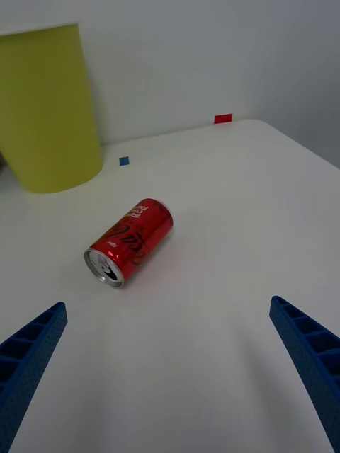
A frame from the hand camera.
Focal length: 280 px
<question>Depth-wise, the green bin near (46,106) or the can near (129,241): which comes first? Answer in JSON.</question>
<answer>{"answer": "can"}</answer>
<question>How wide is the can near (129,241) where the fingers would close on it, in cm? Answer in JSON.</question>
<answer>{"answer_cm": 5.0}</answer>
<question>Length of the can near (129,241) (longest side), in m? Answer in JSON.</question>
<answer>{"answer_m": 0.112}</answer>
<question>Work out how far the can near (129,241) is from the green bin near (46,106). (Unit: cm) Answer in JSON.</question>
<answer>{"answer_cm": 25.3}</answer>
